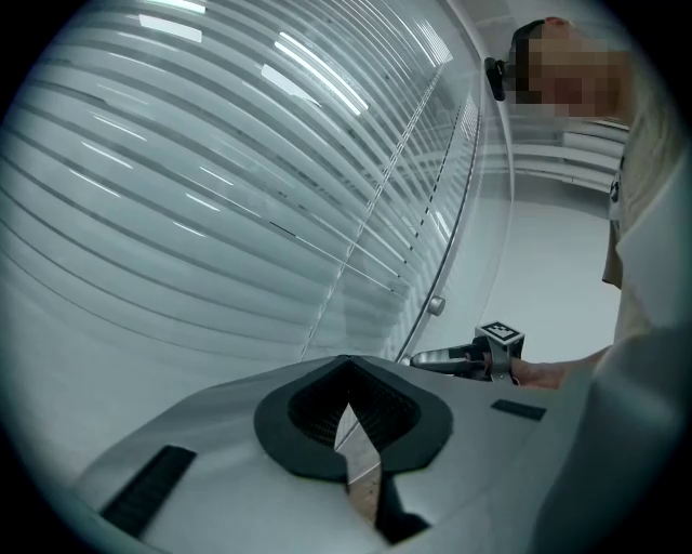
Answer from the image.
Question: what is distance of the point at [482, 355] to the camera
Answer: Around 17.3 cm.

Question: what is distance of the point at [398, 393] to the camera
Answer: Around 6.0 cm.

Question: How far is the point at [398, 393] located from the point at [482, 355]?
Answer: roughly 20.9 cm

